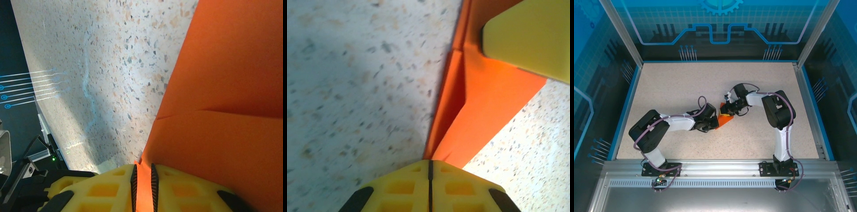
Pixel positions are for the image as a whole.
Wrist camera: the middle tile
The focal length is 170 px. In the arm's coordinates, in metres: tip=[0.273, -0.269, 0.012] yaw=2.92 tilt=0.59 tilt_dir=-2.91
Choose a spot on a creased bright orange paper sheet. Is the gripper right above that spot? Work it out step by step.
Creased bright orange paper sheet: at (488, 103)
Spot straight below the gripper: (428, 166)
Gap right in the picture ≈ 0.041 m
Gap up in the picture ≈ 0.032 m
Picture right, in the arm's axes = (cos(yaw), sin(yaw)) = (cos(2.92), sin(2.92)) = (-0.976, 0.220)
Picture up, in the arm's axes = (-sin(yaw), cos(yaw)) = (-0.220, -0.976)
Move = gap right × picture right + gap up × picture up = 0.041 × (-0.976, 0.220) + 0.032 × (-0.220, -0.976) = (-0.047, -0.022) m
New position = tip + move = (0.273, -0.269) + (-0.047, -0.022) = (0.226, -0.291) m
Distance to move = √((-0.047)² + (-0.022)²) = 0.052 m
Lined up (within 0.02 m)? 0.052 ≥ 0.02, so no
